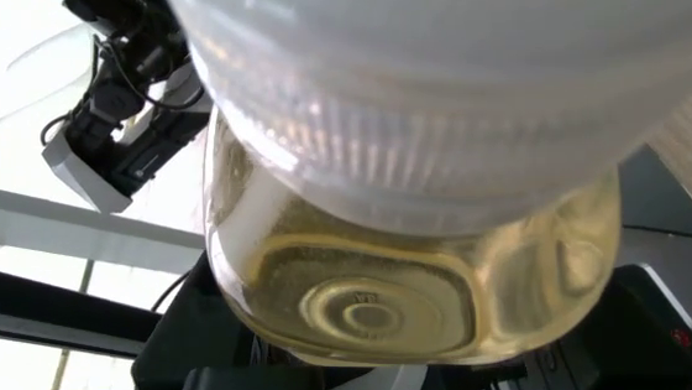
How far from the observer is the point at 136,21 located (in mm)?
448

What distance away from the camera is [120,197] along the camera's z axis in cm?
57.1

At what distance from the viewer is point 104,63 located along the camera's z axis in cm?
47.7

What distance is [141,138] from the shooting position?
53.7 cm

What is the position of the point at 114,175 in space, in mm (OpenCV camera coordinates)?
(-321, -28, 556)

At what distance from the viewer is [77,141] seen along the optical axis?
524 millimetres

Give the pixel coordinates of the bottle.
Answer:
[409, 255]

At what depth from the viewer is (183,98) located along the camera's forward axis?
508 mm

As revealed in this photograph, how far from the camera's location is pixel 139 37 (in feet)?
1.502

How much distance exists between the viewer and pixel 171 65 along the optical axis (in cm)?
47.9
